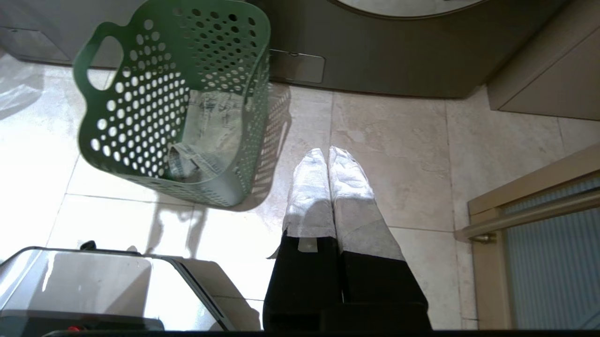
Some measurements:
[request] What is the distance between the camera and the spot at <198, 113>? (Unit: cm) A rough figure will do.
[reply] around 79 cm
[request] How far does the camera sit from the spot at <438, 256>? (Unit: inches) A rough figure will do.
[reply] around 28 in
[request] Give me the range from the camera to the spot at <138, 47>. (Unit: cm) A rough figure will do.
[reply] around 58 cm
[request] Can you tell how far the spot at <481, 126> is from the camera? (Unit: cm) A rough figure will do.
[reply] around 82 cm
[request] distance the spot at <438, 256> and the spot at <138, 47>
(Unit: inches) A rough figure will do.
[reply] around 31 in
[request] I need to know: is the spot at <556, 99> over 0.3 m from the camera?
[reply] yep
